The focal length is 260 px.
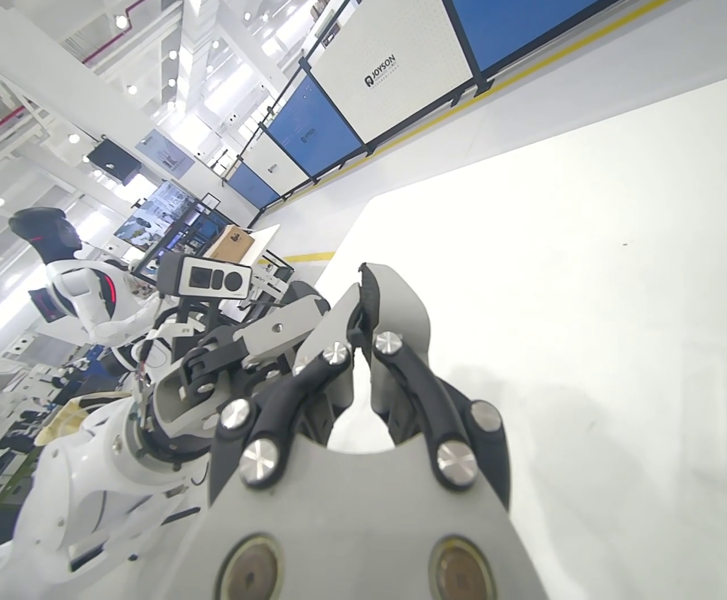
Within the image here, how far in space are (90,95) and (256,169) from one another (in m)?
2.078

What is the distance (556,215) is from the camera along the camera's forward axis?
1.063 ft

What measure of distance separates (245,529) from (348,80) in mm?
3469

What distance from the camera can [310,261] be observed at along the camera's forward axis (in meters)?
2.814

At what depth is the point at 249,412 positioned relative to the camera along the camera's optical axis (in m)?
0.071

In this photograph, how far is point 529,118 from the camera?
1.707m

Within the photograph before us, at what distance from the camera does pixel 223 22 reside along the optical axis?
4013 millimetres

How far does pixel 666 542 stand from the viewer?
0.498 ft

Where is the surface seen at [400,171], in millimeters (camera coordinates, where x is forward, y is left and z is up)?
(2541, -178, 1099)

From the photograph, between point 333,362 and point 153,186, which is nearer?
point 333,362

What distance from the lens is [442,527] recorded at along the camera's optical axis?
0.169 feet

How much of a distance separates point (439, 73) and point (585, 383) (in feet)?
9.726

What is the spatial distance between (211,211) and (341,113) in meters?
2.870

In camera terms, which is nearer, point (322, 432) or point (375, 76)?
point (322, 432)

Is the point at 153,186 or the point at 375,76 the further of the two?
the point at 153,186

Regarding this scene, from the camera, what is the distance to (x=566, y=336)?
0.247 m

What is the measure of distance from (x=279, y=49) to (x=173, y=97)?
2133 mm

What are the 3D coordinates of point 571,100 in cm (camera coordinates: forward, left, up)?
(153.9, -115.3, 109.7)

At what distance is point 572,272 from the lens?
275 millimetres

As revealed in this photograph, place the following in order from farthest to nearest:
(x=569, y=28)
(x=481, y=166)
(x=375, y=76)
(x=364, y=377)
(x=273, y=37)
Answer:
(x=273, y=37) > (x=375, y=76) > (x=569, y=28) > (x=481, y=166) > (x=364, y=377)

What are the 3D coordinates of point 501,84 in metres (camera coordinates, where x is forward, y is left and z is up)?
(2.146, -1.010, 1.670)

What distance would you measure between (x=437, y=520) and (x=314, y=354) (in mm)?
59

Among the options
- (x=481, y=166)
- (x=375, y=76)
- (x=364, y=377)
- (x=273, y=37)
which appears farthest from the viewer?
(x=273, y=37)
